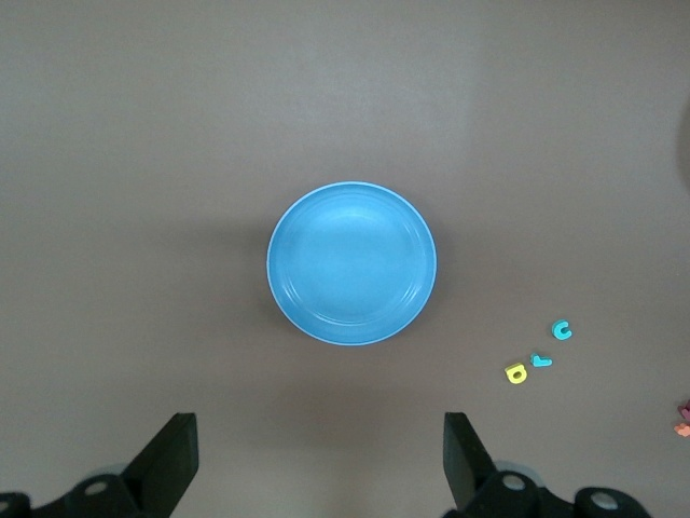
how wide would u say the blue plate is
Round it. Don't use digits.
Twenty centimetres
